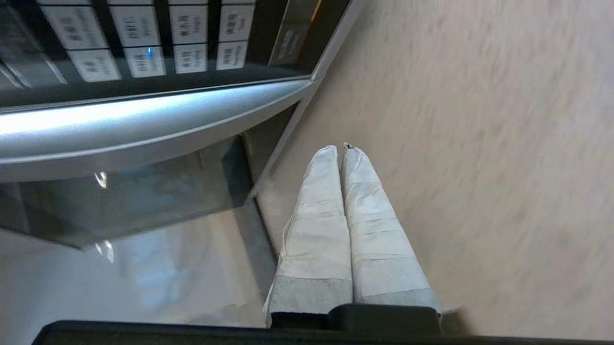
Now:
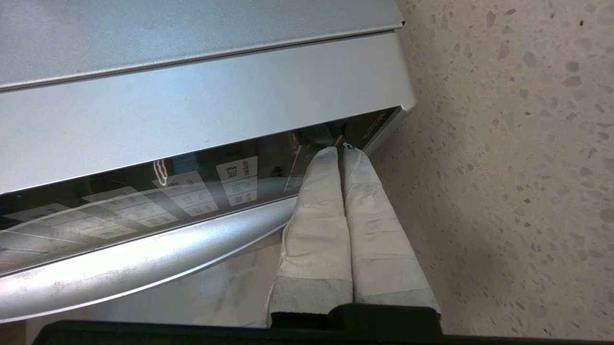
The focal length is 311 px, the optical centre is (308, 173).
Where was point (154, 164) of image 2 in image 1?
out of view
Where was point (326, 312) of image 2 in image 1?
on the gripper
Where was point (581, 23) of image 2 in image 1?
out of view
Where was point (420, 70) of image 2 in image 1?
out of view
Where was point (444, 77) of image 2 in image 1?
out of view
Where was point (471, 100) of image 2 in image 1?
out of view
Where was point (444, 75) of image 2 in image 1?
out of view
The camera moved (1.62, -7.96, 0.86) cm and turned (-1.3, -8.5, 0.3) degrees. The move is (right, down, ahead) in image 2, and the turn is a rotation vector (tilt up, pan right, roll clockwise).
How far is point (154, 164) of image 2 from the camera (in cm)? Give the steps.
Match in image 1: out of view, so can't triangulate
Depth by eye: about 9.3 cm
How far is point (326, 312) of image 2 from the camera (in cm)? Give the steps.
Match in image 1: it moves with the camera, so can't triangulate
Depth by eye: about 6.8 cm
